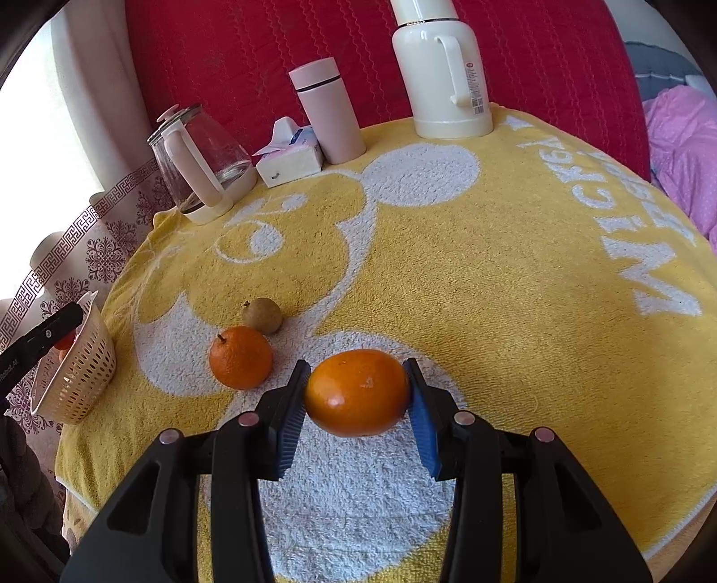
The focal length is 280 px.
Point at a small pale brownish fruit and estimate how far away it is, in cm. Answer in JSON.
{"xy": [260, 314], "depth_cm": 17.2}
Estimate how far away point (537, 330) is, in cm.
12.4
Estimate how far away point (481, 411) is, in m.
0.110
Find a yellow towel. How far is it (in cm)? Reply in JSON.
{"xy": [546, 286], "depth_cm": 13.9}
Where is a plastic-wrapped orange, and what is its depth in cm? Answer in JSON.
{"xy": [357, 391], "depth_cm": 9.0}
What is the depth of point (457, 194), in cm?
22.6
